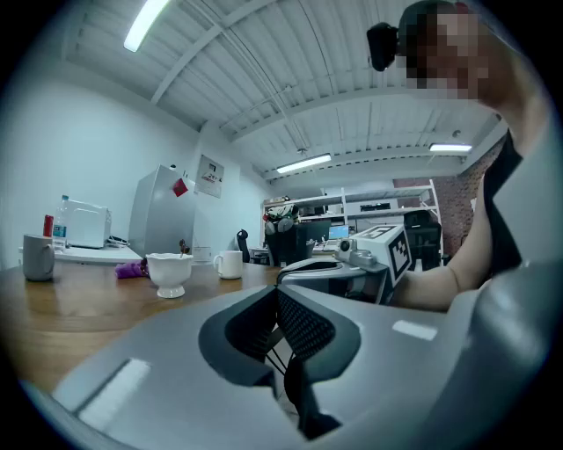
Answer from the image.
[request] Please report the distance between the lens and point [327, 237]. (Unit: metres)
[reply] 1.933 metres from the camera.
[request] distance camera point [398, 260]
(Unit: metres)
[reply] 0.138 metres, roughly.
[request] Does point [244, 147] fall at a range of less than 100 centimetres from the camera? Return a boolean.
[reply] False
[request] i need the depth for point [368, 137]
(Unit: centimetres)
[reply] About 210.4 centimetres from the camera.
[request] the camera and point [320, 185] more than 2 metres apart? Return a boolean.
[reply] True
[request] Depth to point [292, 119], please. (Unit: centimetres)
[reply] I'd say 171.2 centimetres.
